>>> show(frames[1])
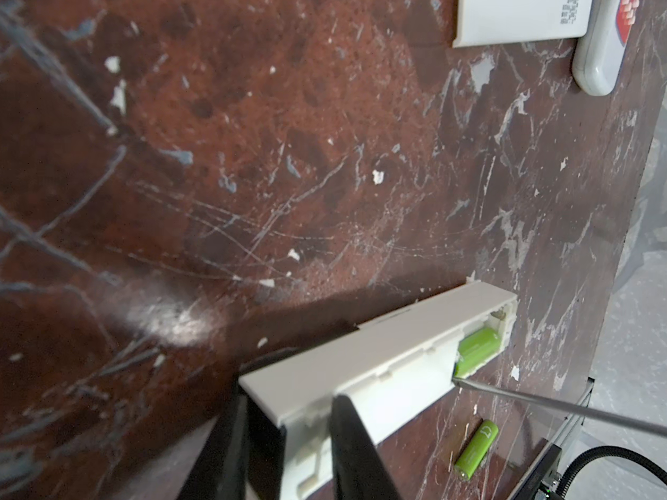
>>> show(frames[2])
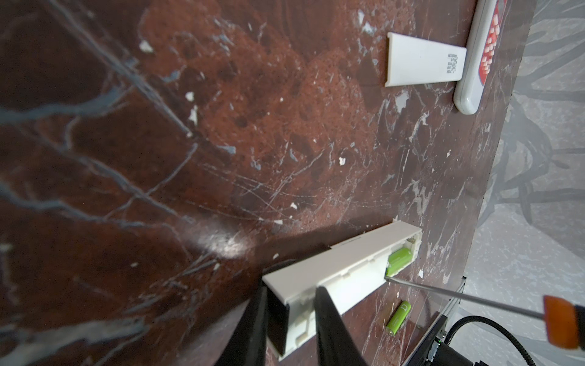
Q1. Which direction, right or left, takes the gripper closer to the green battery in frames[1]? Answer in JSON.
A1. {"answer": "right"}

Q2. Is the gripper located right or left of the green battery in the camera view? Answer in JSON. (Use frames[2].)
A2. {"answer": "left"}

